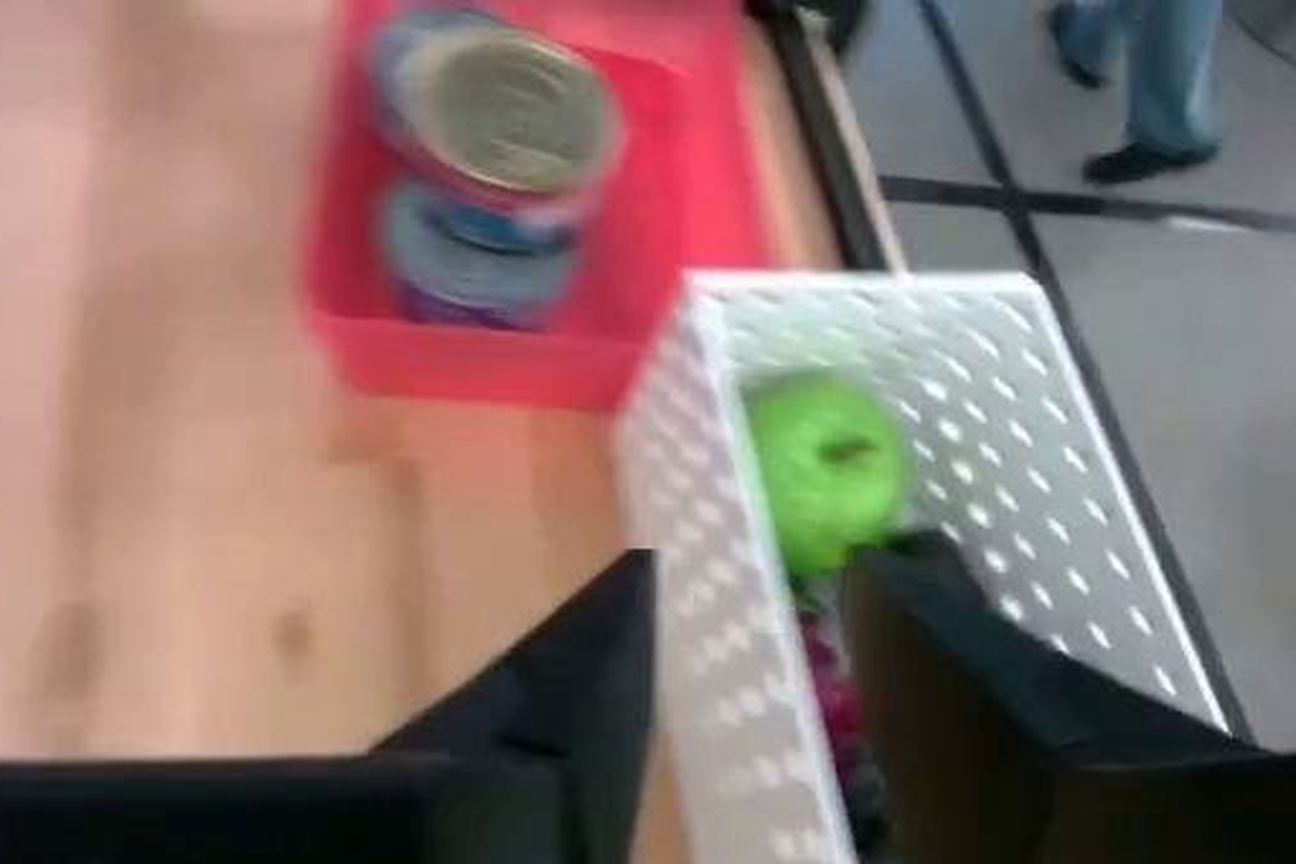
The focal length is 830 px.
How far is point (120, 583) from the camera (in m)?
0.288
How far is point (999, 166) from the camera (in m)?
1.959
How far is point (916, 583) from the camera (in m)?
0.092
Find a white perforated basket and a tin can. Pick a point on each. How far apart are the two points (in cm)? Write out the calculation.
White perforated basket: at (951, 344), depth ≈ 34.2 cm
Tin can: at (476, 288), depth ≈ 34.6 cm
Difference in the image plane ≈ 19.9 cm
Depth difference = 34.6 - 34.2 = 0.4 cm
Total distance = √(difference in the image plane² + depth difference²) = √(19.9² + 0.4²) = 19.9 cm
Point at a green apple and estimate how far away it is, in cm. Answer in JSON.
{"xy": [832, 453], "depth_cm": 31.4}
